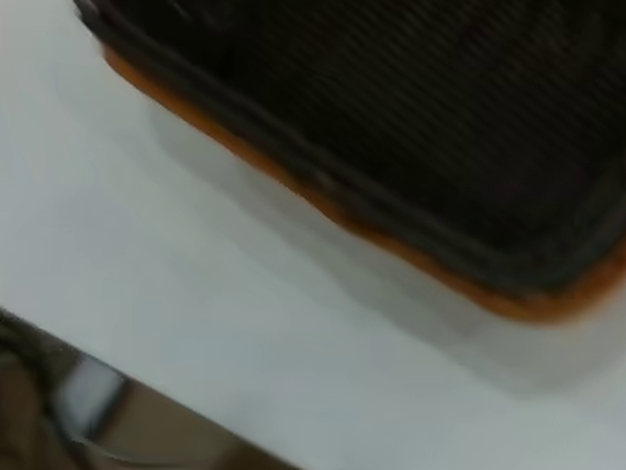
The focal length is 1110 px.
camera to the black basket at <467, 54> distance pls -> 623 millimeters
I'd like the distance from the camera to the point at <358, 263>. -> 599 millimeters
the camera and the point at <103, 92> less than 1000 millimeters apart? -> Yes
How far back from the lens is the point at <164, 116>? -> 671 millimeters
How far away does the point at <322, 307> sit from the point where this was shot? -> 593 millimeters
